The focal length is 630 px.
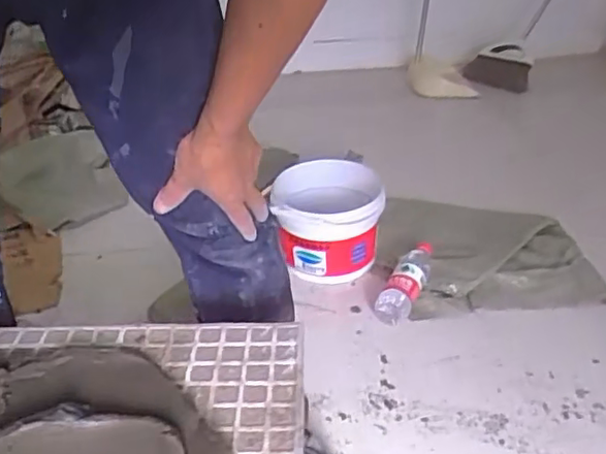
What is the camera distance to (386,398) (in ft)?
3.38

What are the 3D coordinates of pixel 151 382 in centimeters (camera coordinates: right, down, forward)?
(-14.9, 15.2, 61.6)

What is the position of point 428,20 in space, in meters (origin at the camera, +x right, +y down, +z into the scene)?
(0.441, -0.725, 2.201)

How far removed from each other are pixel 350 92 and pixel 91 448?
1892 mm

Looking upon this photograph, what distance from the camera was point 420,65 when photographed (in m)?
2.26

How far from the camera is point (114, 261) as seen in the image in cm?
139.0

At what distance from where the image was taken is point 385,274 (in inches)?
51.11

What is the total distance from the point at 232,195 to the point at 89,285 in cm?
80.6

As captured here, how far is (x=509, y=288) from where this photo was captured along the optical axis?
1.25 metres

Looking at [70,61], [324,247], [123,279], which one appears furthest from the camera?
[123,279]

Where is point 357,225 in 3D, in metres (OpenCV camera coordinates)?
(0.107, -0.003, 1.225)

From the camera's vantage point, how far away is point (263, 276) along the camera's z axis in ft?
2.52

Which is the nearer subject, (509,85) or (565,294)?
(565,294)

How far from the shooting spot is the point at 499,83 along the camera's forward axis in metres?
2.15

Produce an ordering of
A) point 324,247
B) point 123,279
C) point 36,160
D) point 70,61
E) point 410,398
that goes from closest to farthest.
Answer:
point 70,61
point 410,398
point 324,247
point 123,279
point 36,160

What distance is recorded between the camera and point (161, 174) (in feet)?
2.25

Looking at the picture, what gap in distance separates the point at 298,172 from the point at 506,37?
1235mm

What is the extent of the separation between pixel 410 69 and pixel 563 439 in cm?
157.2

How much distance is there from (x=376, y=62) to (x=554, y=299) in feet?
4.19

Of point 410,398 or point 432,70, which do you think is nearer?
point 410,398

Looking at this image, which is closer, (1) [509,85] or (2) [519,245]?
(2) [519,245]

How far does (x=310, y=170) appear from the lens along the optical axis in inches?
52.73

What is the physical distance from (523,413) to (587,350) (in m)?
0.21
